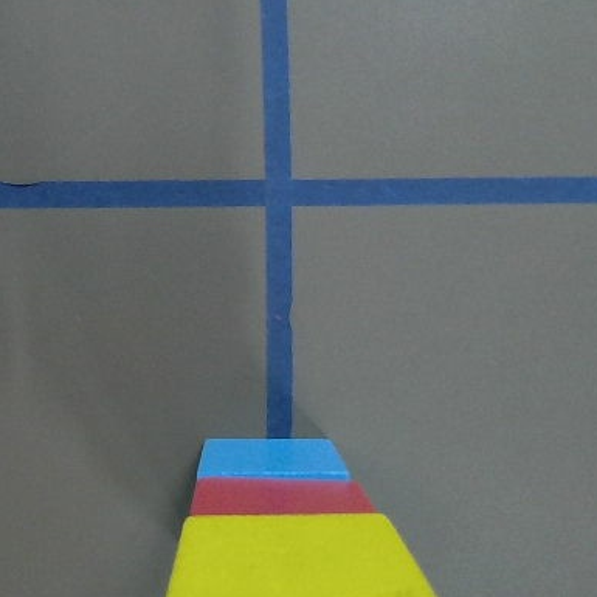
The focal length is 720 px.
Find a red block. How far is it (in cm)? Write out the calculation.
Position in the image: (217, 495)
Opposite edges: (194, 497), (364, 494)
Size in pixels = √((364 - 194)² + (497 - 494)²) = 170 px
True size ≈ 4.9 cm
Distance = focal length · true size / size in pixels = 720 · 4.9 / 170 = 20.8 cm
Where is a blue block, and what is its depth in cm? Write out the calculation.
Position in the image: (244, 459)
Opposite edges: (202, 458), (342, 459)
Size in pixels = √((342 - 202)² + (459 - 458)²) = 140 px
True size ≈ 4.7 cm
Distance = focal length · true size / size in pixels = 720 · 4.7 / 140 = 24.2 cm
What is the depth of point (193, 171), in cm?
26.8
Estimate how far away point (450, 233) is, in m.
0.270
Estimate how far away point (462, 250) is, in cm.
27.0
